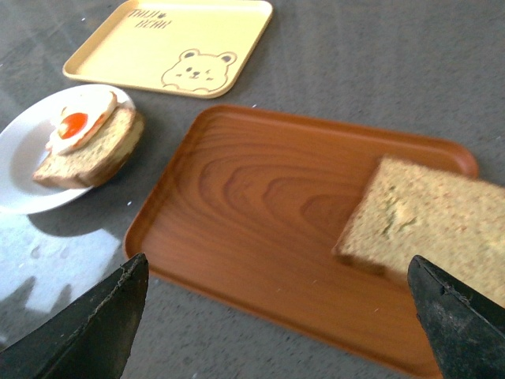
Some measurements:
The gripper's remaining advance to be level with the wooden tray @ (239, 224) is 18.3 centimeters.
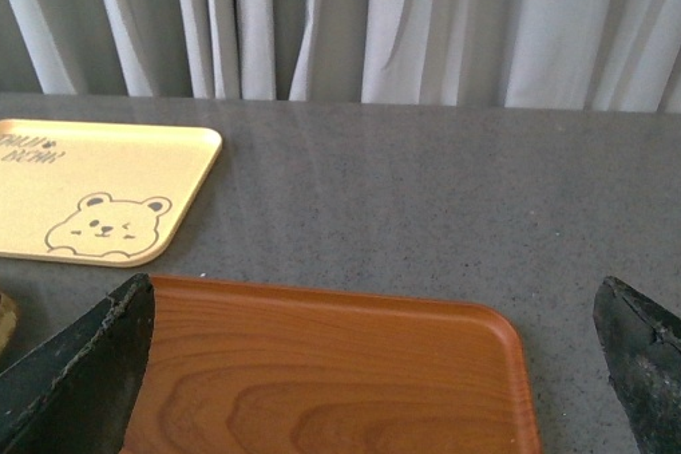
The gripper's remaining advance to be level with the wooden tray @ (278, 386) is 15.9 centimeters.
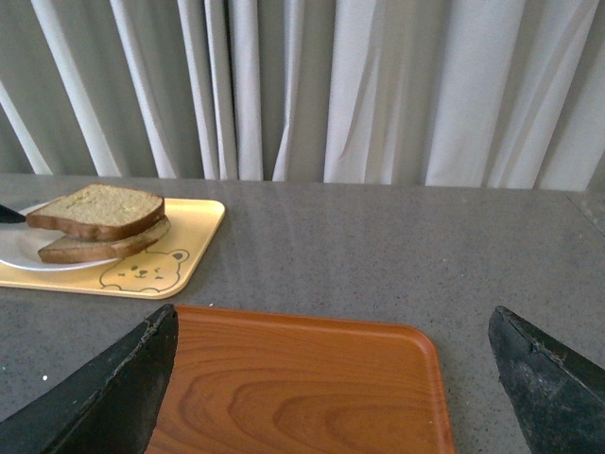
The gripper's remaining advance to be level with the wooden tray @ (263, 383) is 15.9 centimeters.
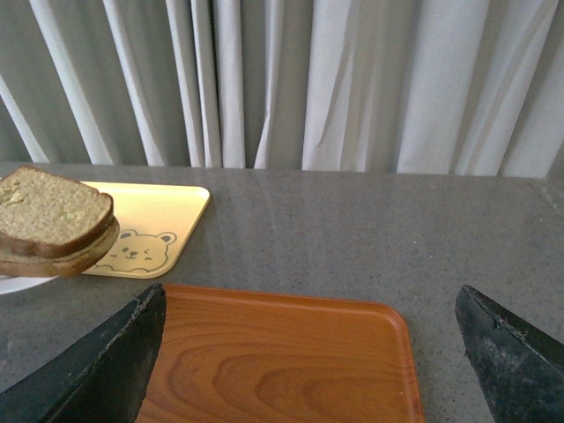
The gripper's remaining advance to be level with the slice @ (54, 215) is 24.0 centimeters.
